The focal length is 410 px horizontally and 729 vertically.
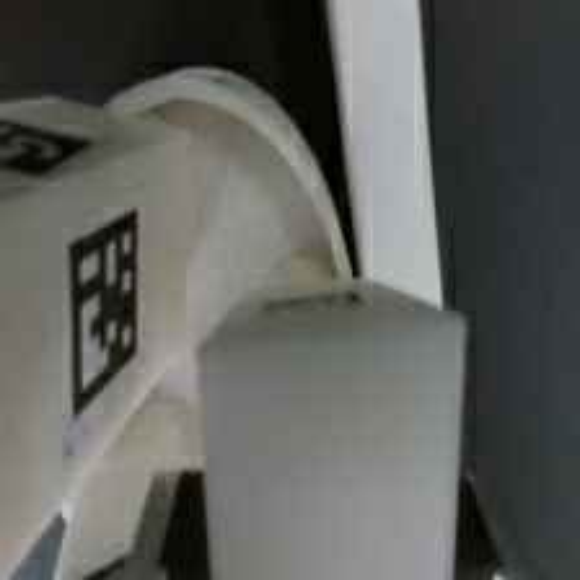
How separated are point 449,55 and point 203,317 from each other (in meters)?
0.094

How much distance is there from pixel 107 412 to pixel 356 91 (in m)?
0.076

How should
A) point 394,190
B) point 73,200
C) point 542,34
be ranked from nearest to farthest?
point 73,200
point 394,190
point 542,34

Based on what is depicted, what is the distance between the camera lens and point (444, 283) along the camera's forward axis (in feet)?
0.492

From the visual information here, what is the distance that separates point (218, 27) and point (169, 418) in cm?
7.5

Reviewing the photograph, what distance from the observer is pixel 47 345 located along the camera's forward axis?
3.07 inches

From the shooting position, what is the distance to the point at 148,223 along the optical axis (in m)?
0.109

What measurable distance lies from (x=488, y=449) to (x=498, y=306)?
0.112ft

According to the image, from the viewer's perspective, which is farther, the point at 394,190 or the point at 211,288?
the point at 211,288

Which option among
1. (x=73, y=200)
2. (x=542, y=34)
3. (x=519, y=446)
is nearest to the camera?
(x=73, y=200)

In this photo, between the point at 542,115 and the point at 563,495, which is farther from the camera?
the point at 563,495

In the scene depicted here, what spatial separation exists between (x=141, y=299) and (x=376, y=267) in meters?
0.065

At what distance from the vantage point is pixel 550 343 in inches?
6.08

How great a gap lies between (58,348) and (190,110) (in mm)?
58

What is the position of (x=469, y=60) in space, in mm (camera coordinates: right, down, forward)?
(58, -42, 135)

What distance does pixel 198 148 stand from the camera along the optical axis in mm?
129

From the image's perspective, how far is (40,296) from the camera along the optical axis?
0.075 meters

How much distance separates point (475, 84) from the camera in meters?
0.136

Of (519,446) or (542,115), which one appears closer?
(542,115)

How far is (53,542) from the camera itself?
6.69 inches

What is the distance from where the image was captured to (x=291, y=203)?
0.420 ft

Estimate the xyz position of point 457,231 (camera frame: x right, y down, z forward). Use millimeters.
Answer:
(58, -11, 146)

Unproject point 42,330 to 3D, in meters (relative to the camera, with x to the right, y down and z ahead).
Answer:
(-0.047, 0.005, 0.076)
